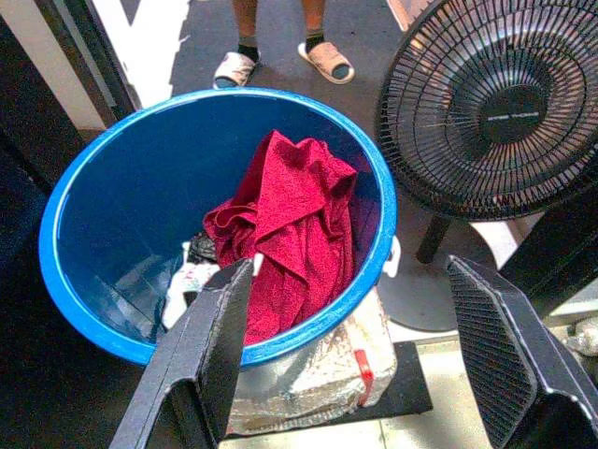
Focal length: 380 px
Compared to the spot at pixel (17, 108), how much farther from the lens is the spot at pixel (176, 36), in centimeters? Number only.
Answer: 119.6
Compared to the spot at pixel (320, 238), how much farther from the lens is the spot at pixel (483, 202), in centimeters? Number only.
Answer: 15.9
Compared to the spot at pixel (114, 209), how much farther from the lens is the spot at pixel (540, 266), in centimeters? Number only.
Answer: 33.1
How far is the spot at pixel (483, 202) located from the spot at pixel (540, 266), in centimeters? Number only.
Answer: 28.4
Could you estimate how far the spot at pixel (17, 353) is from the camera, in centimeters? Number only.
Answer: 30.6
